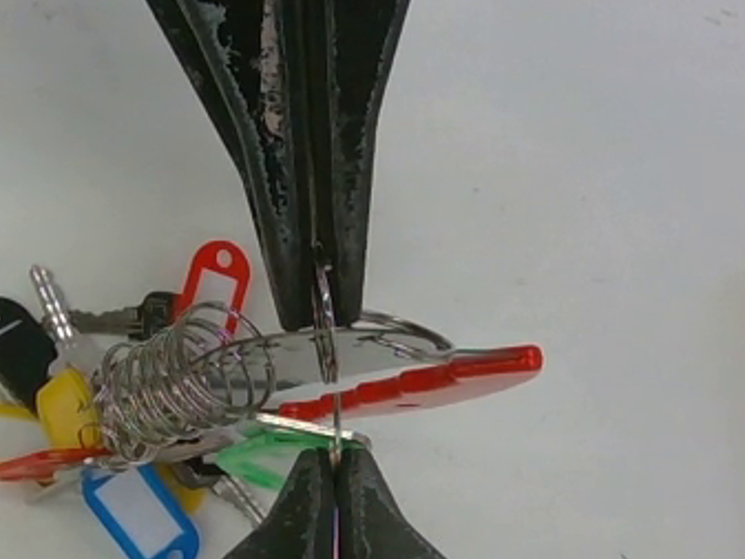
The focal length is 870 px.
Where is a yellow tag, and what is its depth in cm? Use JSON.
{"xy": [67, 398], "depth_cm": 23.3}
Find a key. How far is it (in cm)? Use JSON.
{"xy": [155, 308], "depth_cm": 29.6}
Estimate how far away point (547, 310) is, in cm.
36.8
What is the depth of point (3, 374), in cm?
26.7
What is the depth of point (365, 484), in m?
0.123
